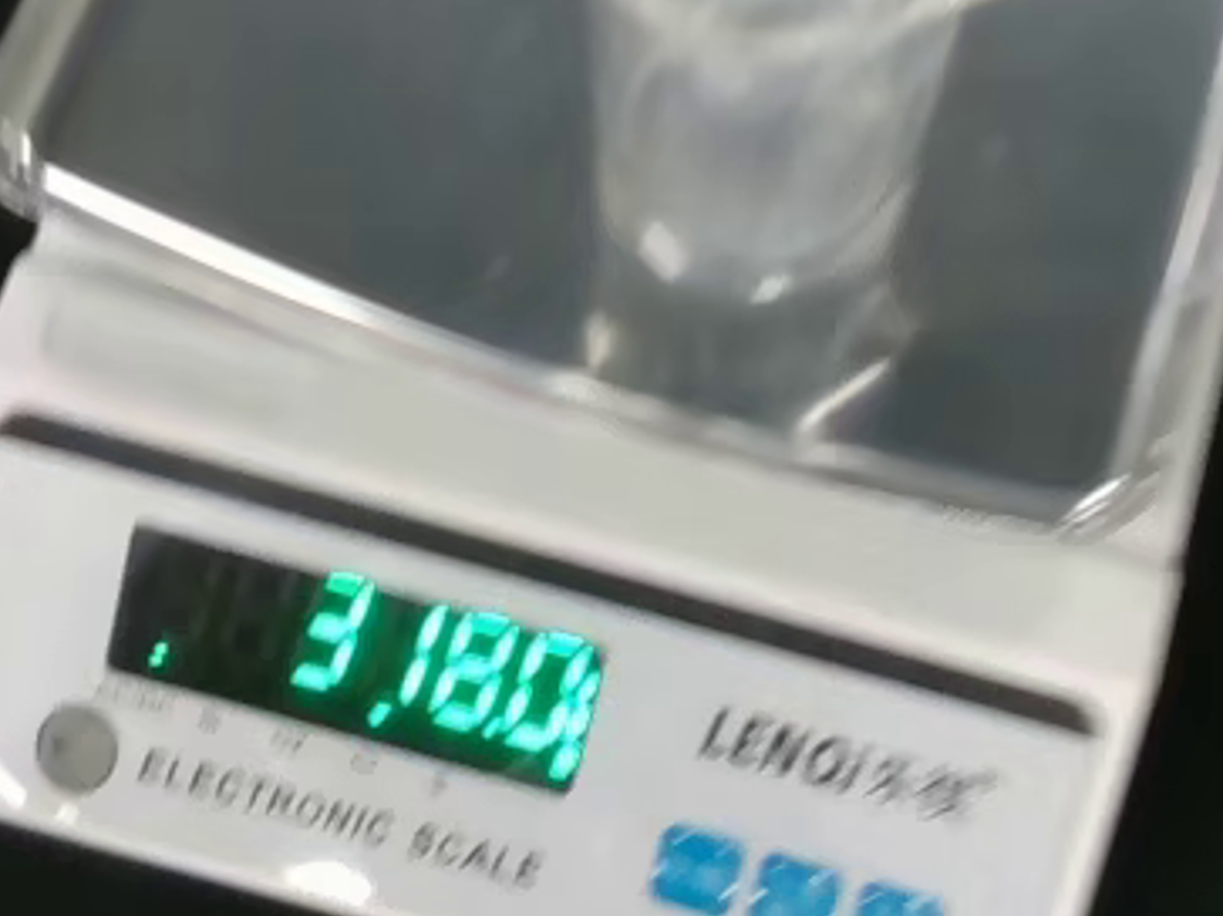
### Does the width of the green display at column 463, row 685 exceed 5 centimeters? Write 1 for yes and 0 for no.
0

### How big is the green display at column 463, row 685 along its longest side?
Around 8 centimeters, longest side.

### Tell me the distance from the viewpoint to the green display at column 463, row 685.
32 centimeters from the camera.

